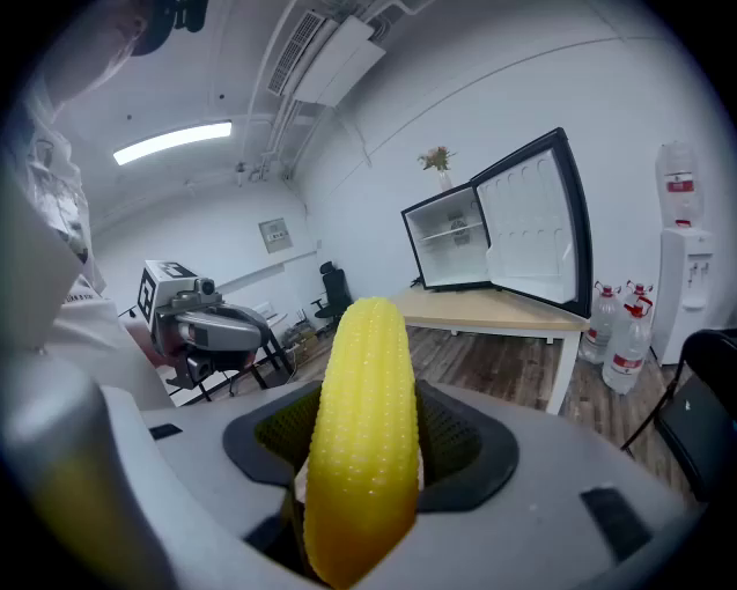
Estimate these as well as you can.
Input: Quick one: the surface at x=434, y=330 nearer the lens than the bumpy yellow corn cob @ x=365, y=428? Answer yes or no.
Output: No
Input: Tell me: the surface at x=484, y=356 or the surface at x=220, y=389, which is nearer the camera?
Output: The surface at x=484, y=356, by the look of it.
Input: Looking at this photo, what's the depth of the surface at x=402, y=256?
Output: About 6.2 feet.
Input: Distance of the surface at x=244, y=249 from the lens?
Output: Approximately 7.8 feet.
Input: How far into the scene is the surface at x=212, y=265, counting from the camera?
Output: I'd say 6.8 feet.
Input: Depth reading at the surface at x=277, y=301?
Output: The surface at x=277, y=301 sits about 8.8 feet away.
Input: Next, the distance between the surface at x=402, y=256 and the bumpy yellow corn cob @ x=365, y=428.
Output: It comes to 6.4 feet.
